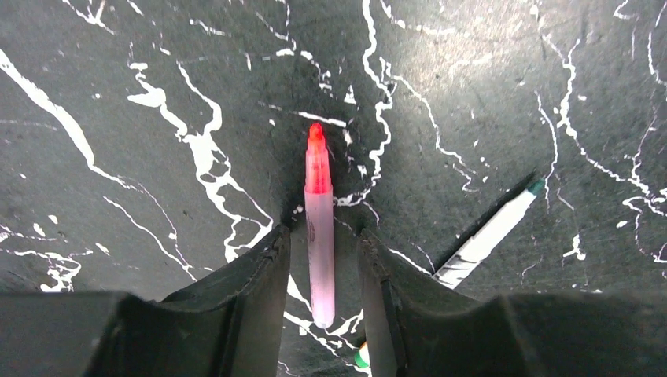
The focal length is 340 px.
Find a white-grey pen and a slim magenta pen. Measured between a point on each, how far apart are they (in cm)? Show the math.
White-grey pen: at (491, 234), depth ≈ 14.0 cm
Slim magenta pen: at (318, 236), depth ≈ 13.7 cm
Difference in the image plane ≈ 7.1 cm
Depth difference = 14.0 - 13.7 = 0.3 cm
Distance = √(difference in the image plane² + depth difference²) = √(7.1² + 0.3²) = 7.1 cm
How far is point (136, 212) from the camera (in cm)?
14.8
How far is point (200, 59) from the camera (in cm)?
11.3
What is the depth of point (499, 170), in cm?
13.1
